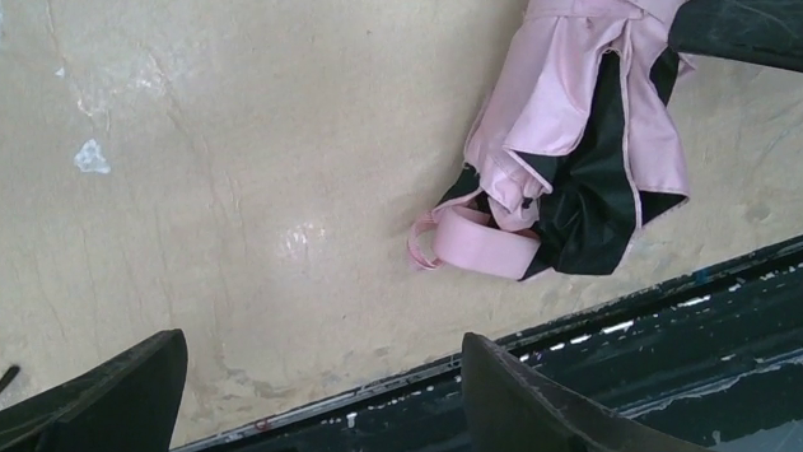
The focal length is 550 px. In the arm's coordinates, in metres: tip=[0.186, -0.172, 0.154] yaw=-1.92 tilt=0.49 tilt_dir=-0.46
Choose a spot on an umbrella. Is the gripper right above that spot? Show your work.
Umbrella: pixel (582, 133)
Where the gripper would land: (318, 197)
Error right in the picture ~ 0.105 m
Error up in the picture ~ 0.042 m
Picture right, in the arm's axes = (cos(yaw), sin(yaw)) = (cos(-1.92), sin(-1.92)) = (-0.342, -0.940)
Picture up, in the arm's axes = (-sin(yaw), cos(yaw)) = (0.940, -0.342)
Move = error right * picture right + error up * picture up = 0.105 * (-0.342, -0.940) + 0.042 * (0.940, -0.342) = (0.004, -0.113) m
Target = tip + move = (0.186, -0.172) + (0.004, -0.113) = (0.190, -0.285) m
Length of the move = sqrt(0.004**2 + (-0.113)**2) = 0.113 m
Lined up (within 0.02 m)? 0.113 >= 0.02, so no
